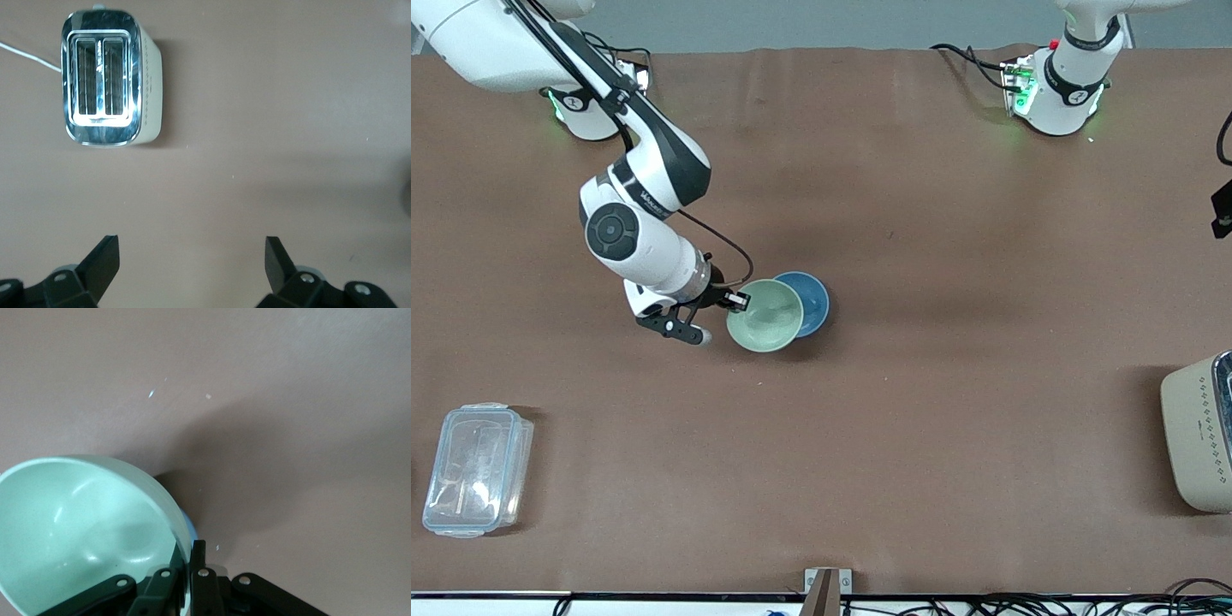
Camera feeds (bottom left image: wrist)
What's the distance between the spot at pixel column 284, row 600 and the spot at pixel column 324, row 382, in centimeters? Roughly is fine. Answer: ~19 cm.
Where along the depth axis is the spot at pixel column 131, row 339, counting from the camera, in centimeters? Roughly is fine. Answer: ~24 cm.
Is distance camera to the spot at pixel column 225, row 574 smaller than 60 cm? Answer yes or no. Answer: Yes.
